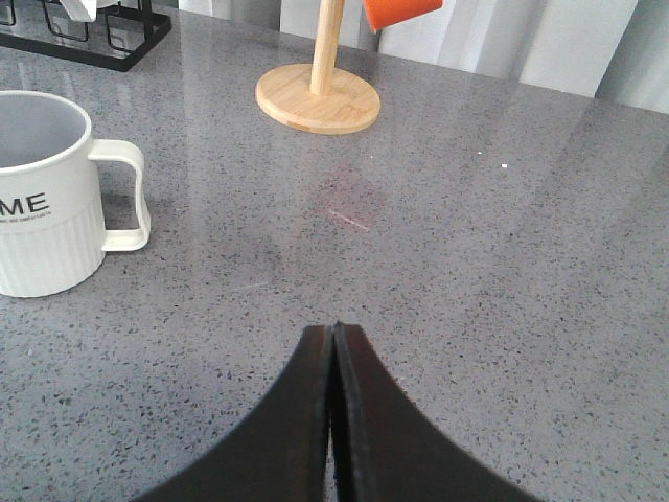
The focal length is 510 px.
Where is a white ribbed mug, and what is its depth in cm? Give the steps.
Location: (54, 237)
Opposite edges: (75, 105), (75, 283)
Apparent size = 283 - 105 = 178 px
Actual size ~ 10.8 cm
Depth = focal length * actual size / apparent size = 510 * 10.8 / 178 = 30.9 cm
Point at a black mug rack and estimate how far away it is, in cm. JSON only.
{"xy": [28, 31], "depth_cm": 54.7}
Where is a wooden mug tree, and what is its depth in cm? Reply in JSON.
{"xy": [319, 98], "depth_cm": 54.1}
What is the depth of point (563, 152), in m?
0.558
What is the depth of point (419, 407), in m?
0.302
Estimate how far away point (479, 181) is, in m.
0.491
